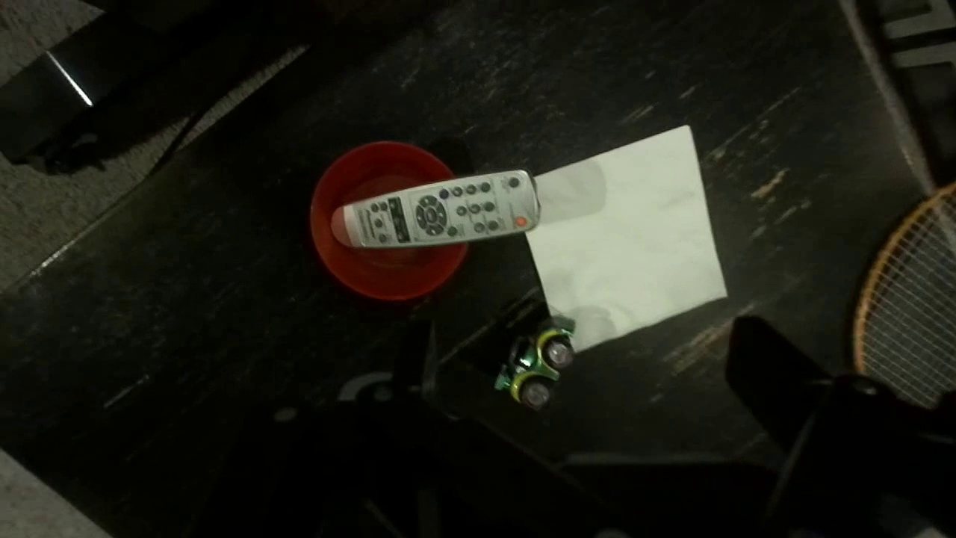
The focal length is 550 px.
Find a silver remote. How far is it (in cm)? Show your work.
Pixel: (448, 214)
Edge pixels: (430, 184), (440, 245)
Size in the image = √((440 - 430)² + (245 - 184)²) = 62 px
Actual size ≈ 4.6 cm
Distance = focal length · actual size / size in the image = 550 · 4.6 / 62 = 40.8 cm
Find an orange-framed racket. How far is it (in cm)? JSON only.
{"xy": [907, 298], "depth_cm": 56.0}
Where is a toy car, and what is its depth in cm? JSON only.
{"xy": [536, 365], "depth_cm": 45.4}
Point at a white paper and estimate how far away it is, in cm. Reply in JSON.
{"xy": [634, 231], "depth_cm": 49.6}
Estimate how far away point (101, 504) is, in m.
0.48
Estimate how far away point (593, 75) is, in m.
0.46
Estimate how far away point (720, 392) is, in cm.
55.4
